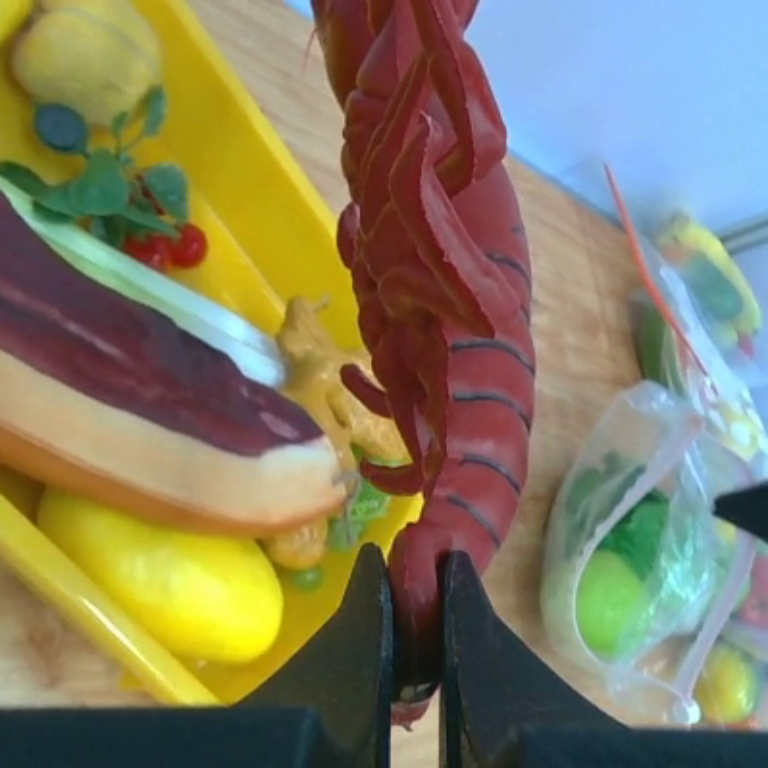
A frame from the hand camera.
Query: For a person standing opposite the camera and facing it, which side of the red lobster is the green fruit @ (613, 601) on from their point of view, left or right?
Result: Left
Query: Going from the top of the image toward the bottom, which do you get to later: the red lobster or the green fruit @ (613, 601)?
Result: The green fruit
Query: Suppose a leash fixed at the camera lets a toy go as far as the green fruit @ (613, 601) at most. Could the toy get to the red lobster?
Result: Yes
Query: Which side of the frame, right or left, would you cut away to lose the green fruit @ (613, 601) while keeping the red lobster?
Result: Right
